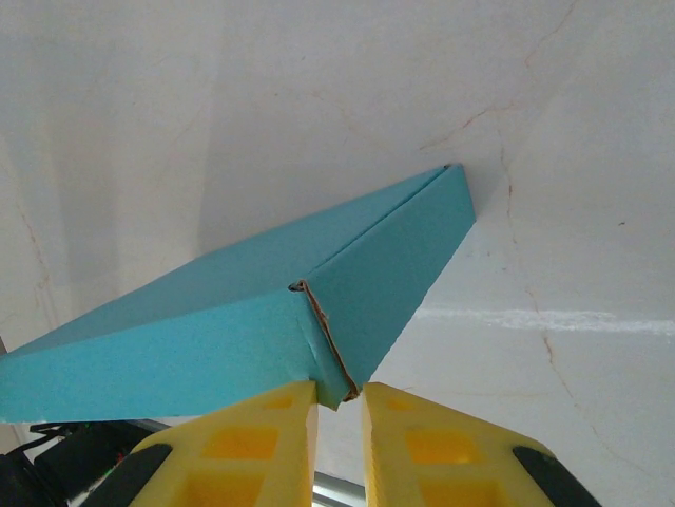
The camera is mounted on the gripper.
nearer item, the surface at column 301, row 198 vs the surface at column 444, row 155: the surface at column 444, row 155
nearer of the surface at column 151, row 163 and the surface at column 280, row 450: the surface at column 280, row 450
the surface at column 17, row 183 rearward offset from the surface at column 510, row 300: 21.1 centimetres
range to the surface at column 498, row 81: 16.9 centimetres
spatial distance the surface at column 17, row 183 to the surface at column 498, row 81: 44.8 centimetres
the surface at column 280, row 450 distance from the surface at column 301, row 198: 18.4 centimetres
